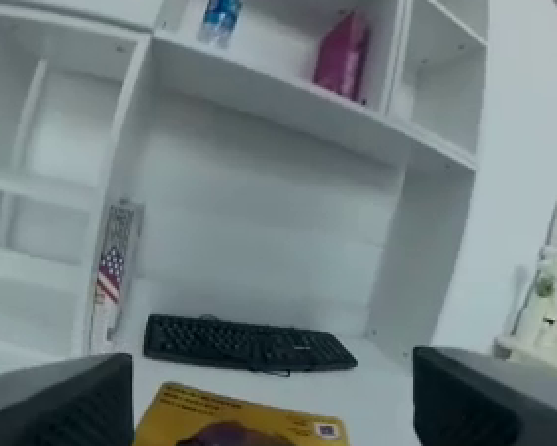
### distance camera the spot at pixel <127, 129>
About 0.393 metres.

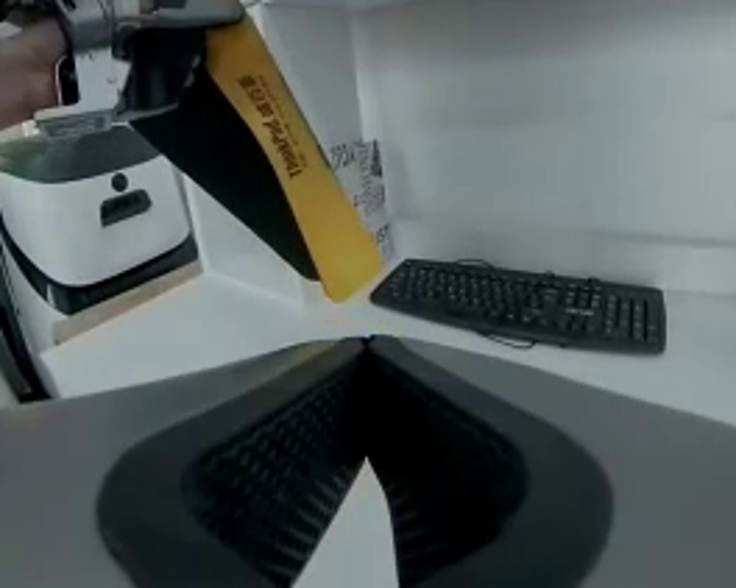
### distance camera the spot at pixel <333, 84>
About 0.670 metres.

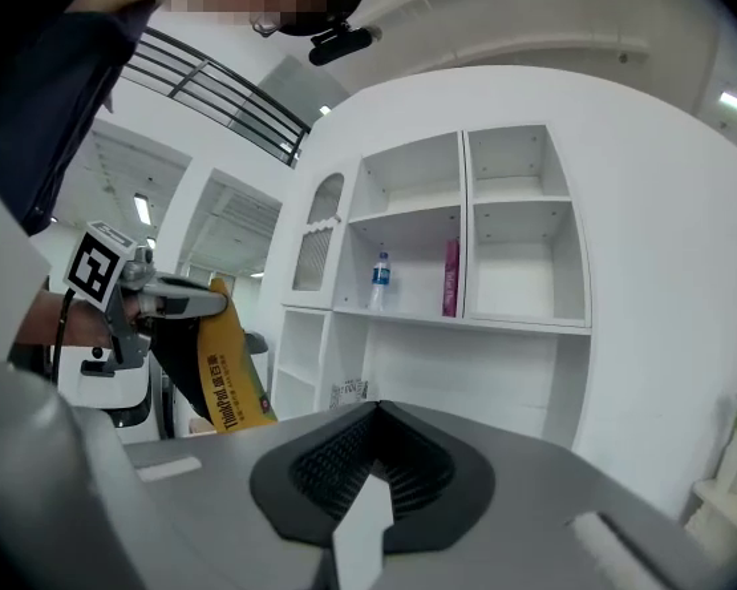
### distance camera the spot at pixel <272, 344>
About 1.438 metres.

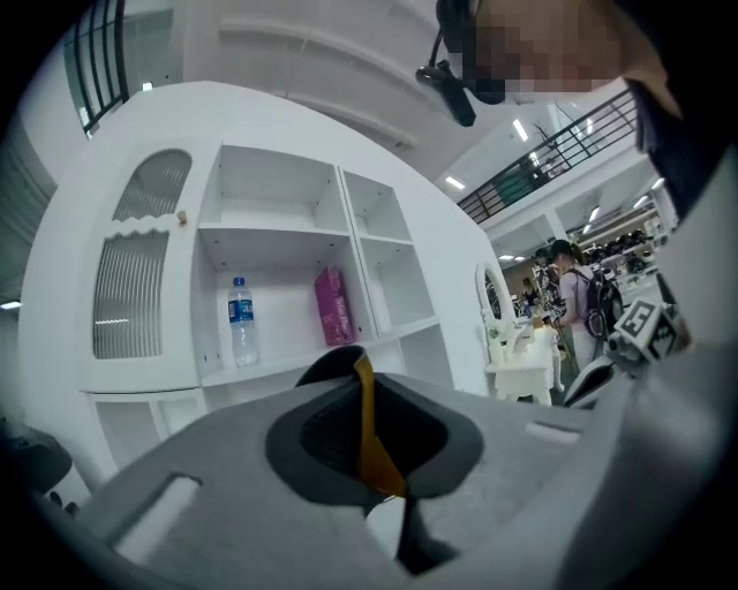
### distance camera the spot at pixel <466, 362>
About 1.007 metres.

